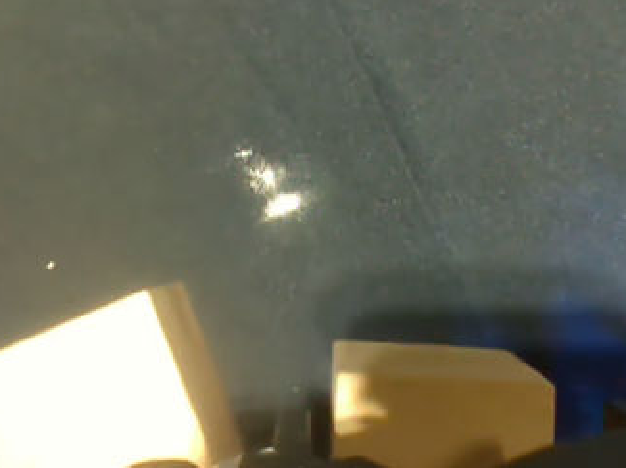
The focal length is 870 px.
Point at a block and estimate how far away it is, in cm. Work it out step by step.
Pixel: (442, 407)
Opposite edges: (335, 413), (554, 424)
Apparent span = √((554 - 335)² + (424 - 413)²) = 219 px
Real span ≈ 5.9 cm
Distance from the camera = focal length · real span / apparent span = 870 · 5.9 / 219 = 23.4 cm
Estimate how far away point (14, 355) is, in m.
0.241
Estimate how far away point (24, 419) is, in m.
0.240
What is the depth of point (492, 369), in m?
0.256
